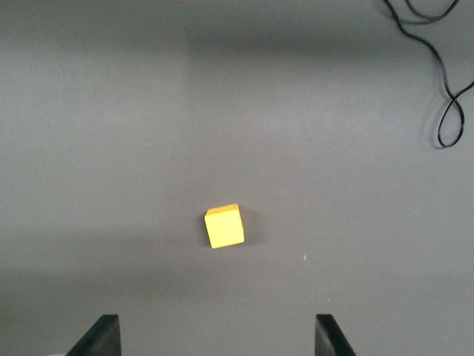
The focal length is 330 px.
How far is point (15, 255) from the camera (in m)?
0.56
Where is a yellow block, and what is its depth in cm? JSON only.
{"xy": [224, 220], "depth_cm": 48.9}
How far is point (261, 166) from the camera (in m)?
0.53
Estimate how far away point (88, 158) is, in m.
0.53
